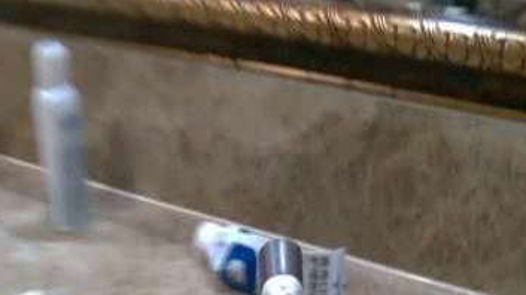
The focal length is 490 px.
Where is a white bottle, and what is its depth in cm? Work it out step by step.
Position in the image: (57, 106)
Opposite edges: (37, 138), (83, 134)
Apparent size = √((83 − 37)² + (138 − 134)²) = 46 px
Actual size ≈ 4.2 cm
Depth = focal length × actual size / apparent size = 490 × 4.2 / 46 = 44.7 cm
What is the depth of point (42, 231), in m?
0.49
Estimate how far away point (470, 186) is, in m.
0.40
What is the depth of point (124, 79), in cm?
50.5
